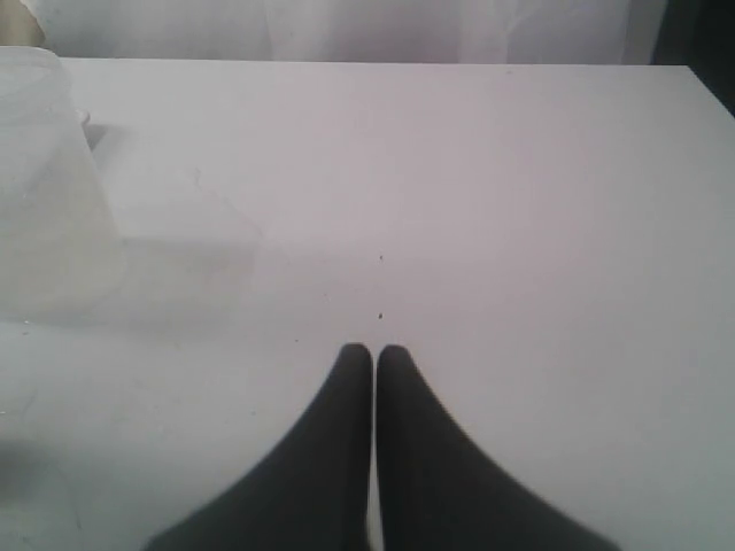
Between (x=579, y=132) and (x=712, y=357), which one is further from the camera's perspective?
(x=579, y=132)

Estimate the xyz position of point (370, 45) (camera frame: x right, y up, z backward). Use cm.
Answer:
(0.5, 23.5, -65.2)

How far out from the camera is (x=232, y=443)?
248mm

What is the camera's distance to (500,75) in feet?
1.98

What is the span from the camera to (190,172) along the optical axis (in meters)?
0.45

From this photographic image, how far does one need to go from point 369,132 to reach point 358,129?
1.3 cm

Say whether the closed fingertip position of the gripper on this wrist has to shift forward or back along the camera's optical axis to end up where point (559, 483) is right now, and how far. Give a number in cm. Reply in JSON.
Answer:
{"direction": "forward", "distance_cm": 10.8}

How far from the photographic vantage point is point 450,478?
7.1cm

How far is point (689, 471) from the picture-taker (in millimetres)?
231

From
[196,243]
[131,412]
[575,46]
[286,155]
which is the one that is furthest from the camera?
[575,46]

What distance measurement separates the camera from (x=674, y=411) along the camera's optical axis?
0.835ft

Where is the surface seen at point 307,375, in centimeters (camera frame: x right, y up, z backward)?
(-2.9, -6.2, -27.7)

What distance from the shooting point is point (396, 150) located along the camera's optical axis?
0.47 m

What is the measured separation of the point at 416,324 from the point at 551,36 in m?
0.46

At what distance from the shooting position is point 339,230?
0.38 meters

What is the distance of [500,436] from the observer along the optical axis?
0.808 feet

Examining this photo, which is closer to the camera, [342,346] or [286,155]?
[342,346]

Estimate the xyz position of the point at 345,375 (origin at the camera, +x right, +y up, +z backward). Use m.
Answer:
(-0.004, -0.023, -0.105)

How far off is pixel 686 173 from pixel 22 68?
436 mm

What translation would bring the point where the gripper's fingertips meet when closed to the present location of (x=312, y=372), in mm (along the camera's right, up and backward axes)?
(-28, -27, -159)

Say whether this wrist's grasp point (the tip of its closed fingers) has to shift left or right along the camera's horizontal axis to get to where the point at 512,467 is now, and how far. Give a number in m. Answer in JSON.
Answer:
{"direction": "right", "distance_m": 0.059}

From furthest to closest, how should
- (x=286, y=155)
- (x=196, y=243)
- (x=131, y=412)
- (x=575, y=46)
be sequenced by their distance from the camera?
1. (x=575, y=46)
2. (x=286, y=155)
3. (x=196, y=243)
4. (x=131, y=412)

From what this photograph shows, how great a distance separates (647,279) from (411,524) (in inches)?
12.18

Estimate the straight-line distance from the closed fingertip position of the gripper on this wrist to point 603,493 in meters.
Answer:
0.15

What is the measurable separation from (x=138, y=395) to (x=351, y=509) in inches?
9.33

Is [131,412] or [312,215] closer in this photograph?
[131,412]

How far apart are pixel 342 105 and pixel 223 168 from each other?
154mm
